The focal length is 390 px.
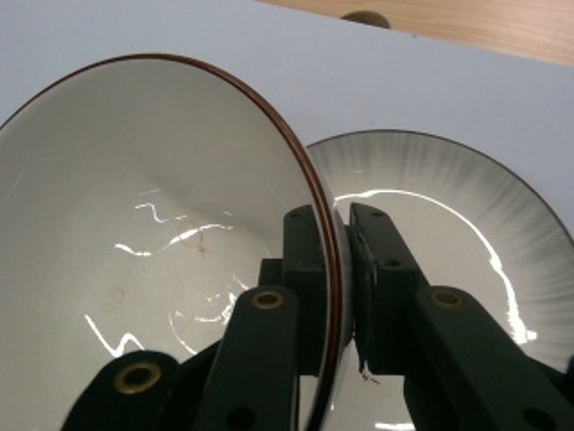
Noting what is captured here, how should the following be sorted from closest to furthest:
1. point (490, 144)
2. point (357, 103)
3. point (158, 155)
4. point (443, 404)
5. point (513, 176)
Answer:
point (443, 404)
point (158, 155)
point (513, 176)
point (490, 144)
point (357, 103)

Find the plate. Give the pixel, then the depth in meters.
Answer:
(479, 236), 0.206 meters

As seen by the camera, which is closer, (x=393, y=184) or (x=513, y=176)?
(x=513, y=176)

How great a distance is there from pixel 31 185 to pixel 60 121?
32 millimetres

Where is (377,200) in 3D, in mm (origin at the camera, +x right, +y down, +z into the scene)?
(54, -9, 229)

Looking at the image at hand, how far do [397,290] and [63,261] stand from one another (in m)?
0.162

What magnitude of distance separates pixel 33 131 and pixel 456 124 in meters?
0.234

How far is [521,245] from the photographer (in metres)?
0.194

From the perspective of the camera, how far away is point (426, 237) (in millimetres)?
213

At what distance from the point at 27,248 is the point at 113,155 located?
5.6 centimetres

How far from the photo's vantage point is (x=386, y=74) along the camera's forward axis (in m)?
0.279

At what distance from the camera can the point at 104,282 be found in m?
0.183

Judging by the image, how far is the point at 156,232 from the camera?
0.186 m

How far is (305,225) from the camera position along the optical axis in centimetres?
9.5

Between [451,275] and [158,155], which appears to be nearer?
[158,155]

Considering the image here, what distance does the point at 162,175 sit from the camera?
0.576 feet

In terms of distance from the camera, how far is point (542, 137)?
236mm

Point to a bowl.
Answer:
[137,261]

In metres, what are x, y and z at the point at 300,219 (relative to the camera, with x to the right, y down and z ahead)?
(0.003, 0.001, 0.098)
